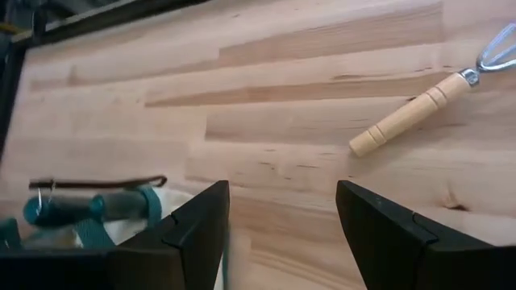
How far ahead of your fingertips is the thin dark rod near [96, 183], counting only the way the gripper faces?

24.0 cm

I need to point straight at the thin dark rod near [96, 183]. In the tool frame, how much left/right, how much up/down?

left 25.6 cm and down 13.1 cm

